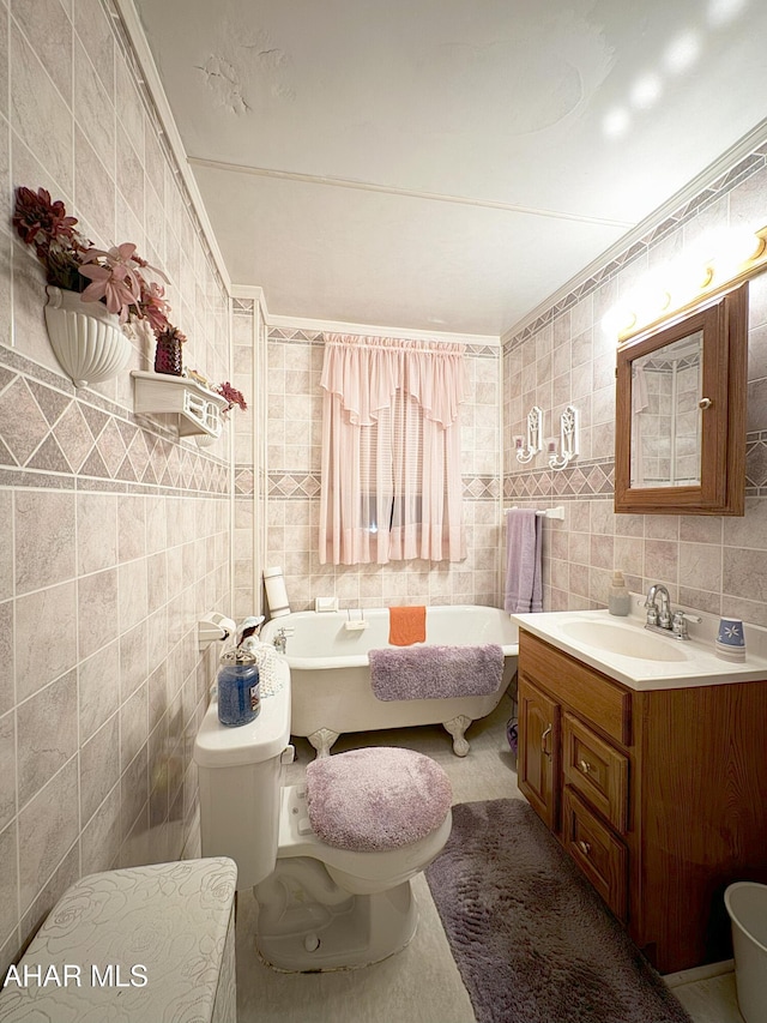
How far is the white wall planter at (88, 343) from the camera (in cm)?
71.7
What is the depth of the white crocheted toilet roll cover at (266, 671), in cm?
139.1
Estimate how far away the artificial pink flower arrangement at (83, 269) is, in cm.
66.2
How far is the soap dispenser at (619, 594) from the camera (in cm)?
176.1
